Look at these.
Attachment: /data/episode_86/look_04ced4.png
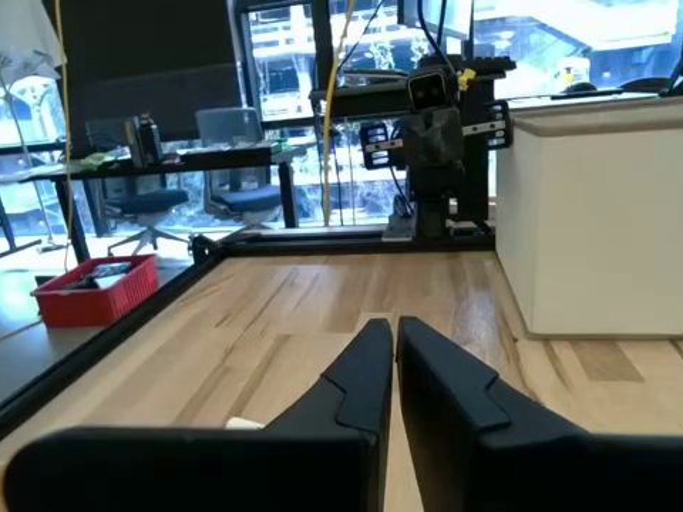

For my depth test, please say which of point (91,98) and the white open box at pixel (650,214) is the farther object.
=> point (91,98)
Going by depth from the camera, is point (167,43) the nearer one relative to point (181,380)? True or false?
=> false
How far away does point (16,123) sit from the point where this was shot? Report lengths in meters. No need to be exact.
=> around 3.5 meters
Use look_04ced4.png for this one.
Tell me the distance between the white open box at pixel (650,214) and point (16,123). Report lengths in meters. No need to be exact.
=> around 4.3 meters
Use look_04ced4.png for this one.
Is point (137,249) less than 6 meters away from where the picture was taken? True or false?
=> true
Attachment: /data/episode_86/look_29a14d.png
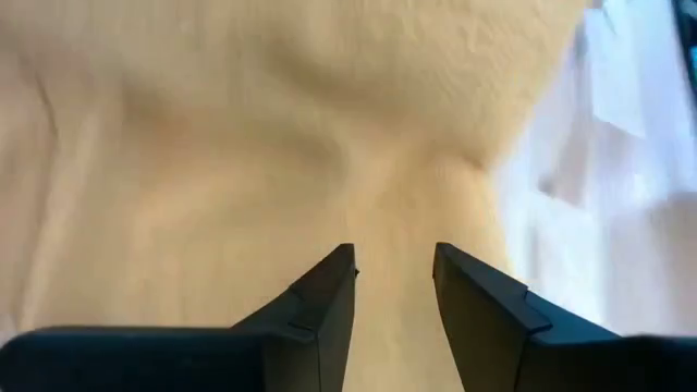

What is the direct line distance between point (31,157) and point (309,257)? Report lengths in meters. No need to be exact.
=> around 0.1 meters
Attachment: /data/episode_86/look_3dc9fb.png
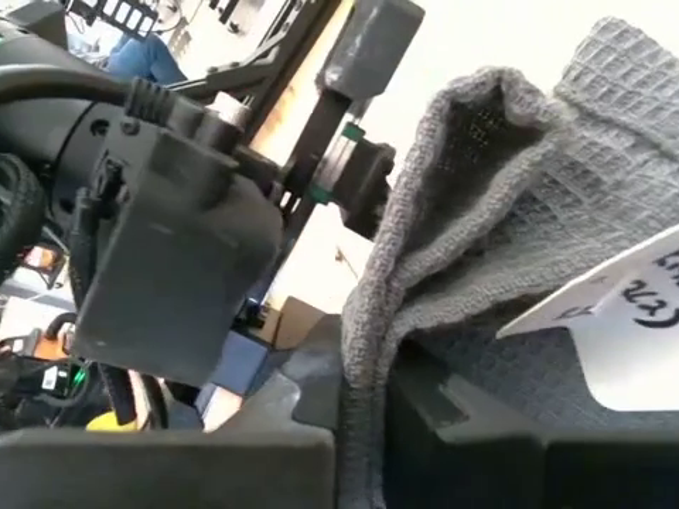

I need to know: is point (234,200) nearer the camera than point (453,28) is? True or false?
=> true
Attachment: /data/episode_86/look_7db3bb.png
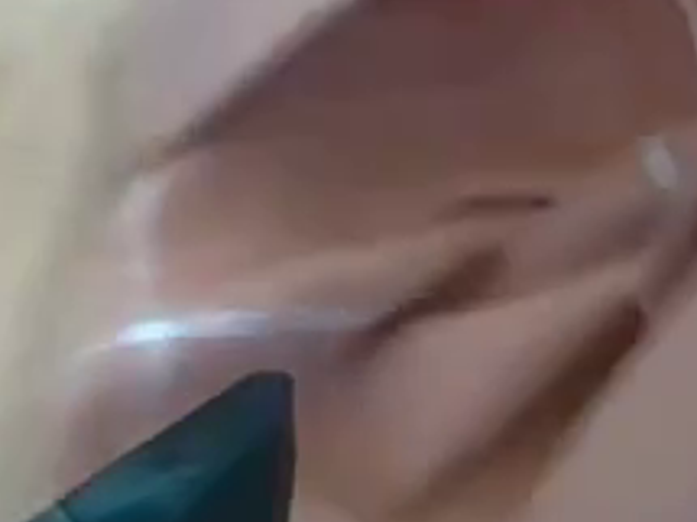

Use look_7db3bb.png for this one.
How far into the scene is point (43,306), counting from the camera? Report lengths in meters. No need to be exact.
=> around 0.3 meters
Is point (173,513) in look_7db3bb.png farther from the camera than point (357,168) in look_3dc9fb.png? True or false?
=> false
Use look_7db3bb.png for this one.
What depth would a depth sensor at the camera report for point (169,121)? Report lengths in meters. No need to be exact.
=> around 0.3 meters
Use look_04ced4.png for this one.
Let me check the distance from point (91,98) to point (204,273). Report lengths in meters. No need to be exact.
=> around 3.3 meters
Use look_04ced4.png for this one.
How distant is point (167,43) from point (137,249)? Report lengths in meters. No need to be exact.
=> around 1.5 meters
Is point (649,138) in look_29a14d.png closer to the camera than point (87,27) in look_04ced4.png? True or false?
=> true
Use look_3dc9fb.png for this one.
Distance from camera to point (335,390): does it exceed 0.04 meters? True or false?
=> true
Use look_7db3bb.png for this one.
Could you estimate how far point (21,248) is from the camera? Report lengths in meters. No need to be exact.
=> around 0.3 meters
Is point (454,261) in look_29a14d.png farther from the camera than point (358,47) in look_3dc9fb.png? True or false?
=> false
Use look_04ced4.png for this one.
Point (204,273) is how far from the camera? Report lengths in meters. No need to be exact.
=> around 0.7 meters
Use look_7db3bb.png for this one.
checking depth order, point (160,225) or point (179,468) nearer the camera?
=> point (179,468)
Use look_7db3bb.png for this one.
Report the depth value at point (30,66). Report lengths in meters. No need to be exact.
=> around 0.3 meters
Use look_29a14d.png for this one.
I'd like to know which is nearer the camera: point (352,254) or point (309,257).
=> point (352,254)
